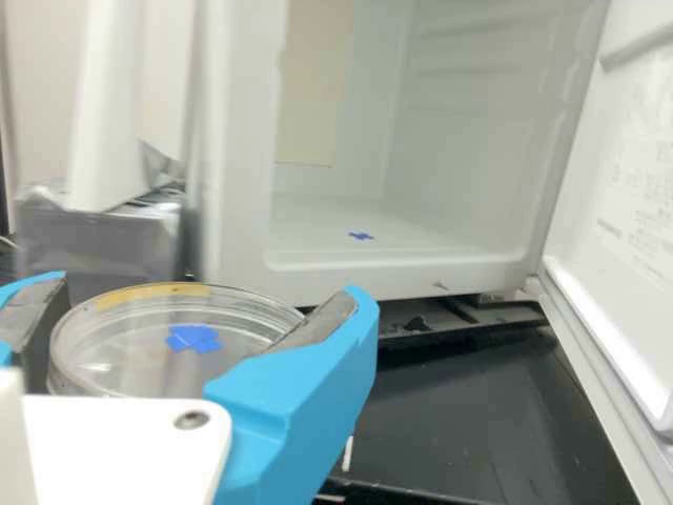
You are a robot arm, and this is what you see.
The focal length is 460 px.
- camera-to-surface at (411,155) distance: 606 millimeters.
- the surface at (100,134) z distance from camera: 274 millimeters.
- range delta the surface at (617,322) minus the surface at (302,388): 202 millimeters.
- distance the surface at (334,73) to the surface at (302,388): 582 millimeters.
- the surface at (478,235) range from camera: 497 millimeters.
